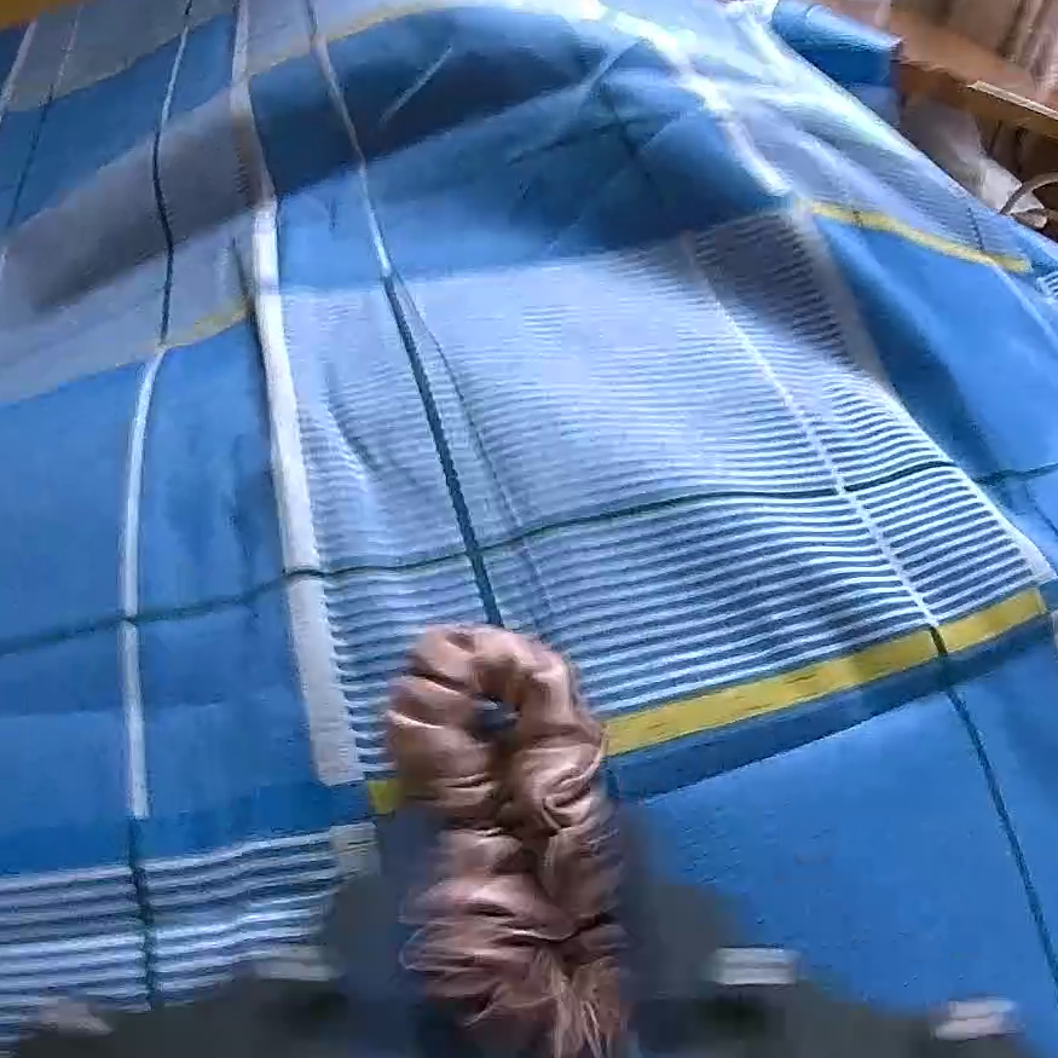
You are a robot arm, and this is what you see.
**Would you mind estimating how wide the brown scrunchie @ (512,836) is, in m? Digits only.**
0.029

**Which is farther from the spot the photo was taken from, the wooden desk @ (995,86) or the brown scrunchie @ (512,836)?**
wooden desk

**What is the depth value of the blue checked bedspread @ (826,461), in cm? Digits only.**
17.6

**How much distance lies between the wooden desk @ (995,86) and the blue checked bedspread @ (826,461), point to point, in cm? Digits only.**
72.2

